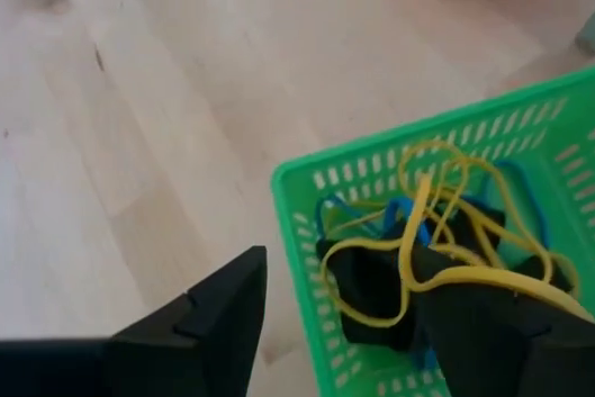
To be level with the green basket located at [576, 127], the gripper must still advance 80 mm.
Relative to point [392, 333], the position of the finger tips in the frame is higher.
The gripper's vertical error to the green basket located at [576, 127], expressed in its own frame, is 28 mm up.
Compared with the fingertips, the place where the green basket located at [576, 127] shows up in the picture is higher.
